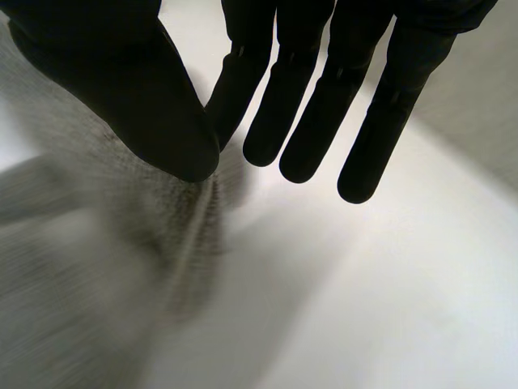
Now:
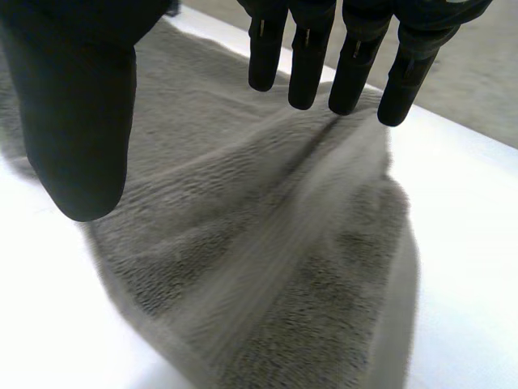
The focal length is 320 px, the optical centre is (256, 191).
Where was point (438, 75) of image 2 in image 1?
[426, 94]
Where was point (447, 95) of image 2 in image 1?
[431, 114]
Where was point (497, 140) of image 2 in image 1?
[467, 167]
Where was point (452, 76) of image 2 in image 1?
[439, 98]
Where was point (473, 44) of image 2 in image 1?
[464, 71]
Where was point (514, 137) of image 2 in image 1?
[482, 167]
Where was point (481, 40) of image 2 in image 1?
[472, 68]
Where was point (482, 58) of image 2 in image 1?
[470, 87]
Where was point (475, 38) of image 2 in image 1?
[467, 65]
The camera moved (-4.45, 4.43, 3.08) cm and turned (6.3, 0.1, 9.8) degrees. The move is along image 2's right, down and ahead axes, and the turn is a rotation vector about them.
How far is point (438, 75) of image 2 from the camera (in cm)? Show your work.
Same point in image 1: (426, 94)
Lens distortion: small
Without the rotation = (426, 94) rotated by (-6.3, -0.1, -9.8) degrees = (405, 105)
Parallax in x = 405 − 438 = -33 px
Pixels from centre = 405 − 256 = 149 px
Depth = (focal length × move right − pixels from centre × move ahead) / parallax = (320 × (-4.45) − 149 × 3.08) / (-33) = (-1424 − 458.92) / (-33) = -1882.92 / (-33) = 57.1 cm
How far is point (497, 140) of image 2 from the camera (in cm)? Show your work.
Same point in image 1: (467, 167)
Lens distortion: small
Without the rotation = (467, 167) rotated by (-6.3, -0.1, -9.8) degrees = (460, 167)
Parallax in x = 460 − 497 = -37 px
Pixels from centre = 460 − 256 = 204 px
Depth = (focal length × move right − pixels from centre × move ahead) / parallax = (320 × (-4.45) − 204 × 3.08) / (-37) = (-1424 − 628.32) / (-37) = -2052.32 / (-37) = 55.5 cm
